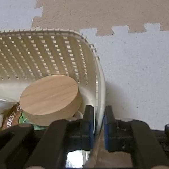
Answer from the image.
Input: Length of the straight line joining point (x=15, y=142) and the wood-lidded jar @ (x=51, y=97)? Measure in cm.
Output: About 15.0 cm
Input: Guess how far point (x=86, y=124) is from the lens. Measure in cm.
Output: About 10.2 cm
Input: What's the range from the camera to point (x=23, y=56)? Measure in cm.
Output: About 22.5 cm
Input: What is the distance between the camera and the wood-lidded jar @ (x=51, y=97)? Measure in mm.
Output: About 226 mm
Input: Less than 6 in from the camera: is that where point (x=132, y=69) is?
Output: No
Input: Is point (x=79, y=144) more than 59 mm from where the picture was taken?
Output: Yes
